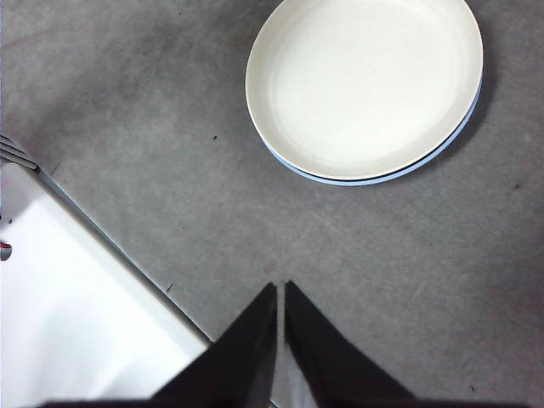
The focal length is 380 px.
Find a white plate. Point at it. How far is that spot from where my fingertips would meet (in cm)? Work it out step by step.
Where the fingertips would meet: pixel (281, 294), depth ≈ 12.3 cm
White plate: pixel (365, 81), depth ≈ 35.7 cm
Ahead = object depth - fingertip depth = 35.7 - 12.3 = 23.4 cm
Right of the fingertips ≈ 8.0 cm
Down from the fingertips ≈ -14.3 cm
Total distance = √(ahead² + right² + down²) = √(23.4² + 8.0² + (-14.3)²) = 28.6 cm
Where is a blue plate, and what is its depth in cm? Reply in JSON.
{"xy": [387, 178], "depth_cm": 31.0}
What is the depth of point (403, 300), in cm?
30.2
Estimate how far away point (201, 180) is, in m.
0.39
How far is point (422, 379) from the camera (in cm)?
28.4
